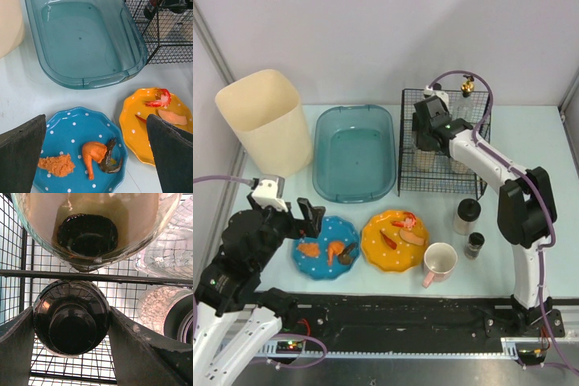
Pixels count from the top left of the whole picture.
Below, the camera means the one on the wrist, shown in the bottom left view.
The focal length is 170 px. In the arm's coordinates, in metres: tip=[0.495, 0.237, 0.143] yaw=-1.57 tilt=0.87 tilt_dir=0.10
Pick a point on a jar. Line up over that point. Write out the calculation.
Jar: pixel (73, 330)
Spot straight below the gripper: (71, 310)
Error right in the picture ≈ 0.006 m
Error up in the picture ≈ -0.006 m
Picture right, in the arm's axes = (cos(yaw), sin(yaw)) = (cos(-1.57), sin(-1.57)) = (0.001, -1.000)
Picture up, in the arm's axes = (-sin(yaw), cos(yaw)) = (1.000, 0.001)
Move = error right · picture right + error up · picture up = 0.006 · (0.001, -1.000) + (-0.006) · (1.000, 0.001) = (-0.006, -0.006) m
New position = tip + move = (0.495, 0.237) + (-0.006, -0.006) = (0.489, 0.231) m
Distance to move = √((-0.006)² + (-0.006)²) = 0.008 m
Lined up to begin with (within 0.02 m)? 0.008 < 0.02, so yes
